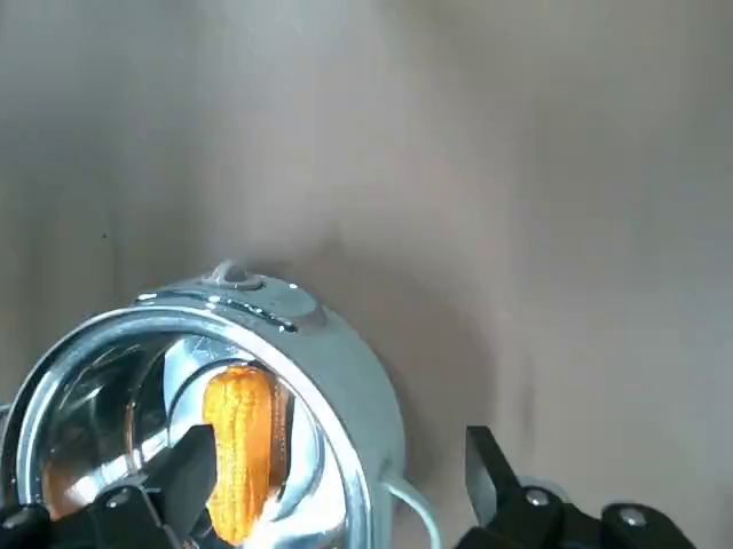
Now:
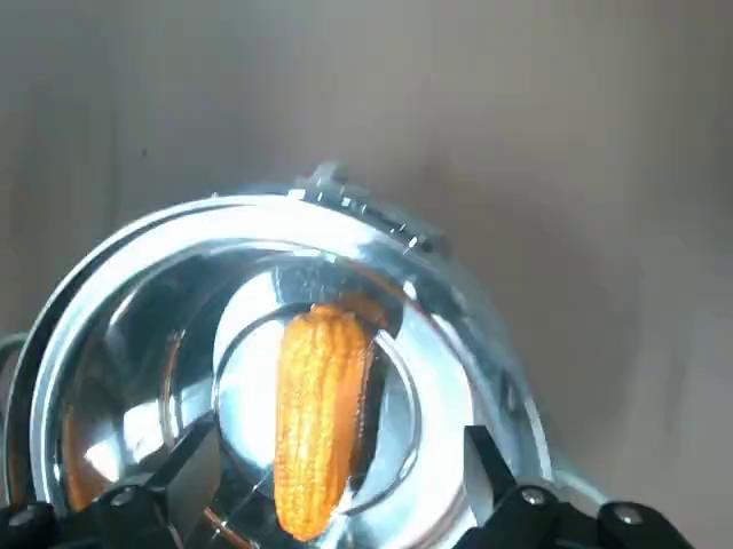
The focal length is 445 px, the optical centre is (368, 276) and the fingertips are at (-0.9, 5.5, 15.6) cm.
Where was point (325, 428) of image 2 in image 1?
[239, 459]
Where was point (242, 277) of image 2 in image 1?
[172, 351]
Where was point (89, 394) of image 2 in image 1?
[65, 445]
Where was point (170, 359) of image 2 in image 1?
[128, 415]
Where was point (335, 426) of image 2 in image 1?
[247, 457]
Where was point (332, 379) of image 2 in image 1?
[241, 422]
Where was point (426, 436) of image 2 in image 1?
[328, 457]
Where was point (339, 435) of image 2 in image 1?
[252, 463]
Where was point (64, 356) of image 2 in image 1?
[41, 417]
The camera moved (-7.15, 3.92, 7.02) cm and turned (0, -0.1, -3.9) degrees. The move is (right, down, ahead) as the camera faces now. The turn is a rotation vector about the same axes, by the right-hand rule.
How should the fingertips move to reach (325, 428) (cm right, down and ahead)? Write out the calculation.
Match in image 1: (239, 459)
Lens distortion: small
With the camera's turn undone = (239, 459) rotated by (0, 0.1, 3.9) degrees = (228, 450)
Shift in x = 228 - 325 = -97 px
Pixels from centre = 228 - 368 = -140 px
Depth = (focal length * move right - pixels from centre * move ahead) / shift = (445 * (-7.15) - (-140) * 7.02) / (-97) = (-3181.75 - (-982.8)) / (-97) = -2198.95 / (-97) = 22.7 cm
Right of the camera = (x - centre x) * depth / focal length = (325 - 368) * 22.7 / 445 = -2.2 cm
Down from the camera = (y - centre y) * depth / focal length = (428 - 276) * 22.7 / 445 = 7.8 cm
Offset = (right, down, depth) - fingertips = (-2.2, 7.8, 22.7) - (-0.9, 5.5, 15.6) = (-1.3, 2.3, 7.1) cm
If I closed now, would that point be between the fingertips? no
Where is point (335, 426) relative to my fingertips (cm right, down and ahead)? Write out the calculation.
Match in image 1: (247, 457)
Lens distortion: small
With the camera's turn undone = (247, 457) rotated by (0, 0.1, 3.9) degrees = (236, 448)
Shift in x = 236 - 335 = -99 px
Pixels from centre = 236 - 368 = -132 px
Depth = (focal length * move right - pixels from centre * move ahead) / shift = (445 * (-7.15) - (-132) * 7.02) / (-99) = (-3181.75 - (-926.64)) / (-99) = -2255.11 / (-99) = 22.8 cm
Right of the camera = (x - centre x) * depth / focal length = (335 - 368) * 22.8 / 445 = -1.7 cm
Down from the camera = (y - centre y) * depth / focal length = (426 - 276) * 22.8 / 445 = 7.7 cm
Offset = (right, down, depth) - fingertips = (-1.7, 7.7, 22.8) - (-0.9, 5.5, 15.6) = (-0.8, 2.2, 7.2) cm
If I closed now, would that point be between the fingertips? no
